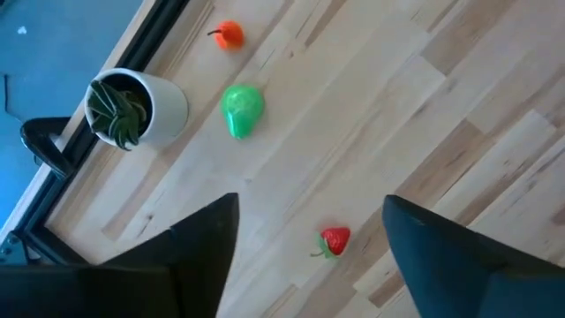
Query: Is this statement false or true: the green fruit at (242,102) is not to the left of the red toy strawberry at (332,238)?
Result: false
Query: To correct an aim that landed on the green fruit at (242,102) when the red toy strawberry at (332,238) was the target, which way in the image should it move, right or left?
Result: right
